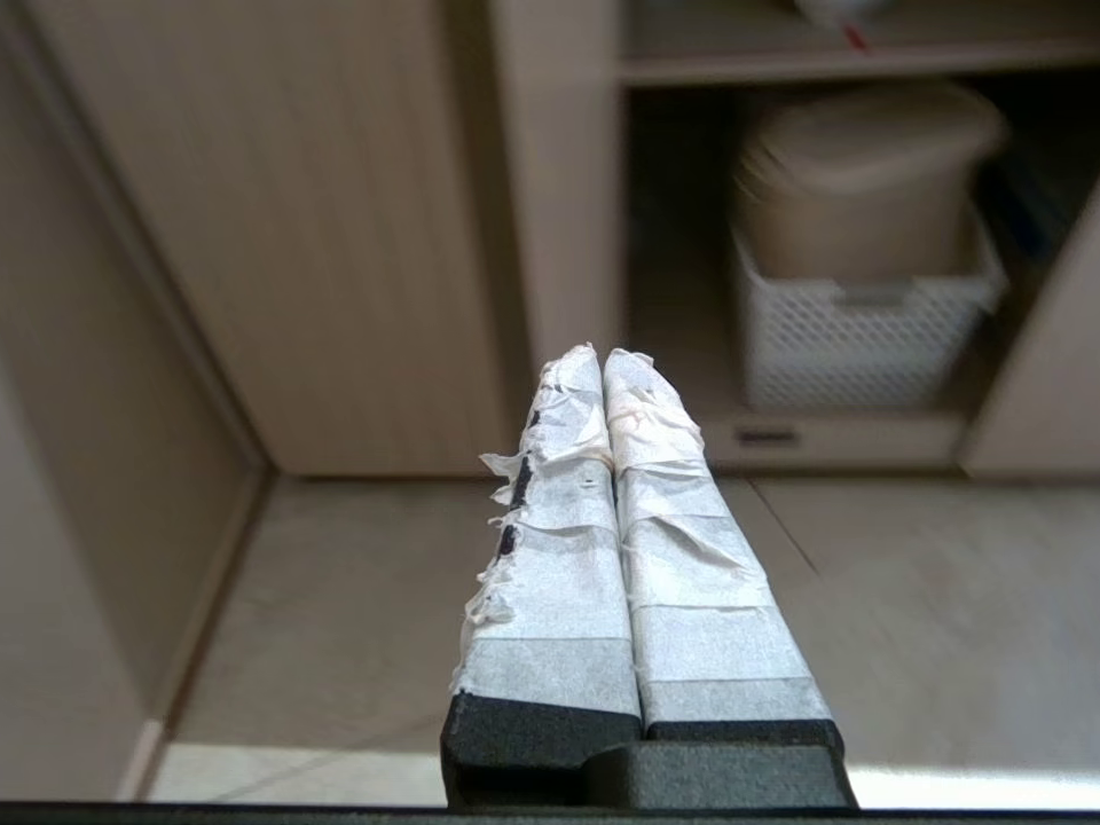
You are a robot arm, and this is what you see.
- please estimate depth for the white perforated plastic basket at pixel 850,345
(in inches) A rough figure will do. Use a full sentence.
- In this image, the depth of the white perforated plastic basket at pixel 850,345 is roughly 33 inches.
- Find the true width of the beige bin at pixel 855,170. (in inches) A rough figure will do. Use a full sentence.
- Side to side, the width of the beige bin at pixel 855,170 is about 9 inches.
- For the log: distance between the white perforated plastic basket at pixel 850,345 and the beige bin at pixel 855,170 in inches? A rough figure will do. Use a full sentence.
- Taking depth into account, the white perforated plastic basket at pixel 850,345 and the beige bin at pixel 855,170 are 8 inches apart.
